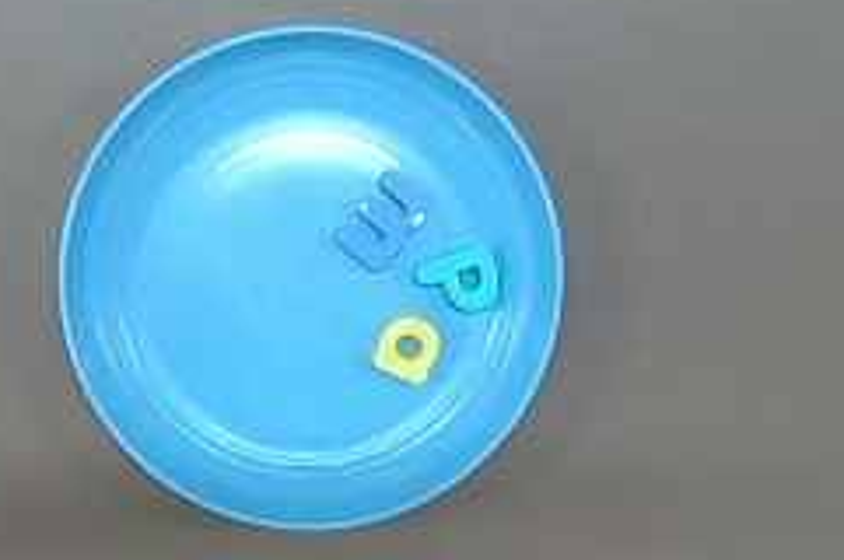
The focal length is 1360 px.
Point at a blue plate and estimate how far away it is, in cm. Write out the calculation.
Pixel: (313, 260)
Endpoints: (61, 276), (562, 276)
Size in pixels = 562 - 61 = 501 px
Physical size: about 19.6 cm
Depth = focal length * physical size / size in pixels = 1360 * 19.6 / 501 = 53.2 cm
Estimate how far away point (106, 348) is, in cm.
54.1
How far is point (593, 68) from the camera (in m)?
0.537
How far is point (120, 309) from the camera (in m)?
0.544
